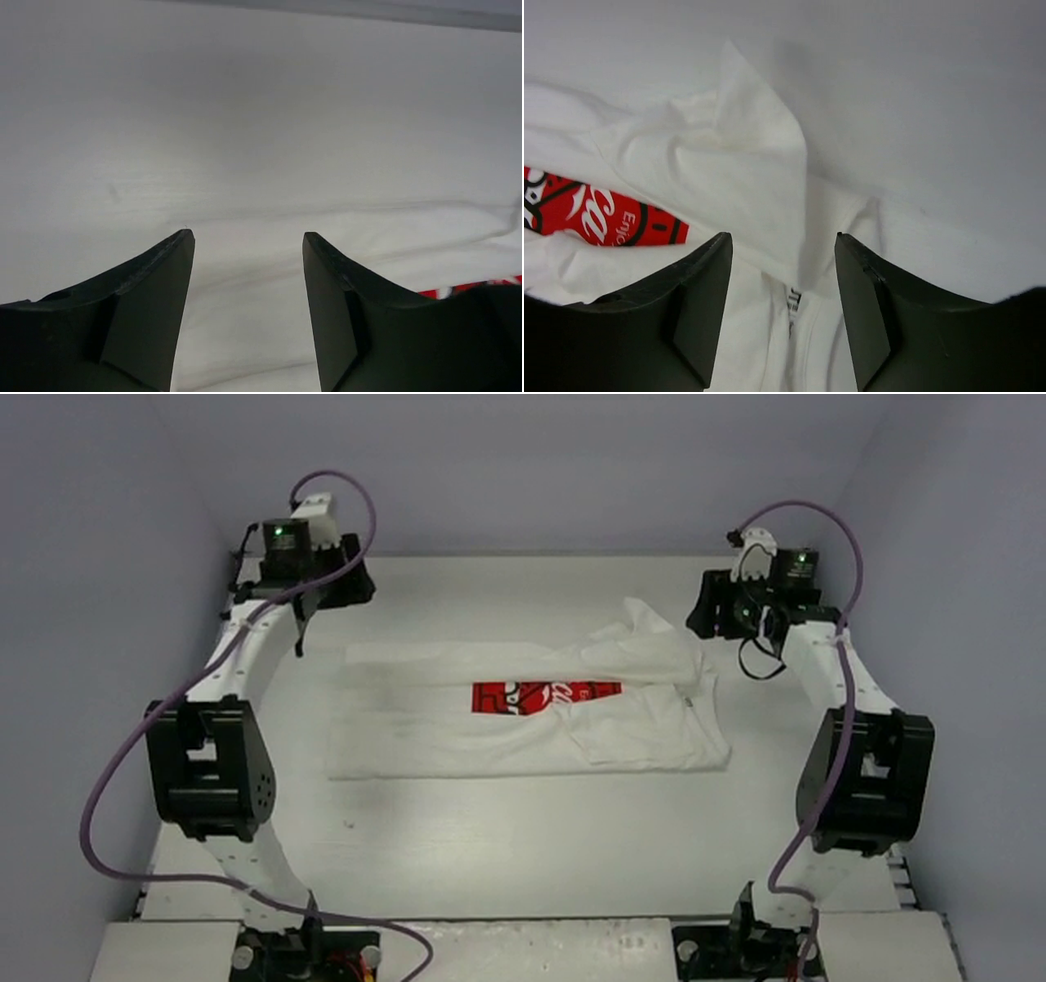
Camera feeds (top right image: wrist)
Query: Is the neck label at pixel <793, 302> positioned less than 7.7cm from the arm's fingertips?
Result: no
